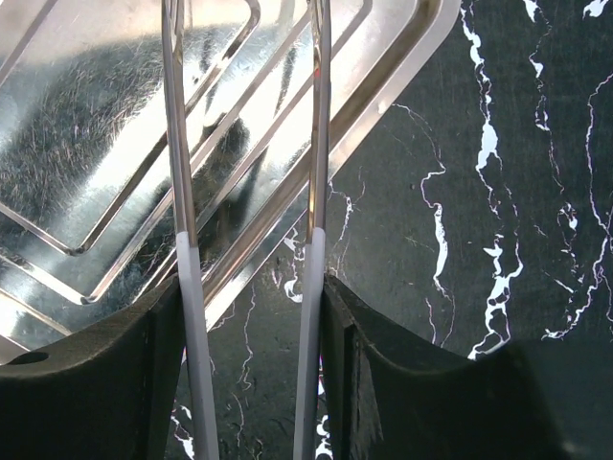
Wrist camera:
[request] For this image, determine the depth of the spot at x=378, y=380. Use cm.
[reply] ~6.4 centimetres.
[request] ok so the spot at x=22, y=32 and the spot at x=558, y=234, which one is further away from the camera in this shot
[reply] The spot at x=558, y=234.
[request] Report the depth value at the spot at x=537, y=359. Use cm.
[reply] ~3.5 centimetres.
[request] Is it the case that the spot at x=82, y=404 lies farther from the camera than the spot at x=130, y=87? (Y/N)
[reply] N.
